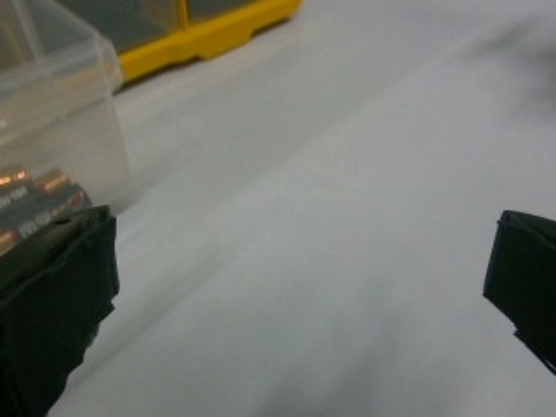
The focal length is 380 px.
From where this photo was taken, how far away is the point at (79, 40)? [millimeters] It's about 139 mm away.
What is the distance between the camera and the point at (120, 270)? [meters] 0.180 m or so.
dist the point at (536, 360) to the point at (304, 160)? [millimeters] Close to 155 mm.
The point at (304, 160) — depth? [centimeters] It's 24.1 cm away.
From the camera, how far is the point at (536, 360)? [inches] About 6.6 in.
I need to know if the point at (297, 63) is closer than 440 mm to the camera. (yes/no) Yes.
